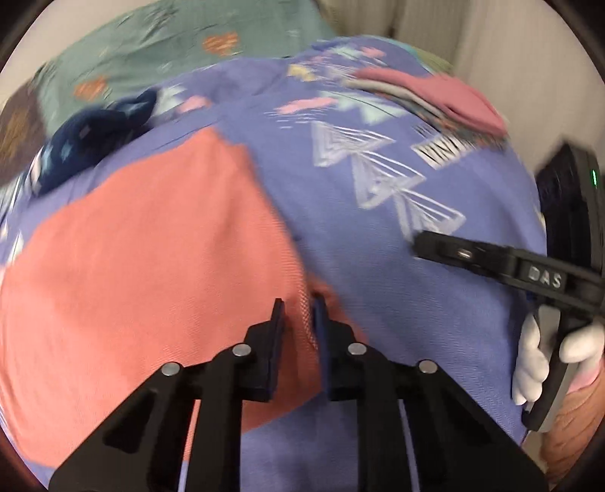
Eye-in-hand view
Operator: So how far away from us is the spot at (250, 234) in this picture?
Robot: 6.2 in
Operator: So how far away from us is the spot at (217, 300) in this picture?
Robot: 5.2 in
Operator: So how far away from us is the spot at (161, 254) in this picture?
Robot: 5.9 in
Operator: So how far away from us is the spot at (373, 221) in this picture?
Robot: 7.3 in
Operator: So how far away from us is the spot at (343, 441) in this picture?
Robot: 3.6 in
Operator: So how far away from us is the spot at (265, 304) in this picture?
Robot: 5.1 in
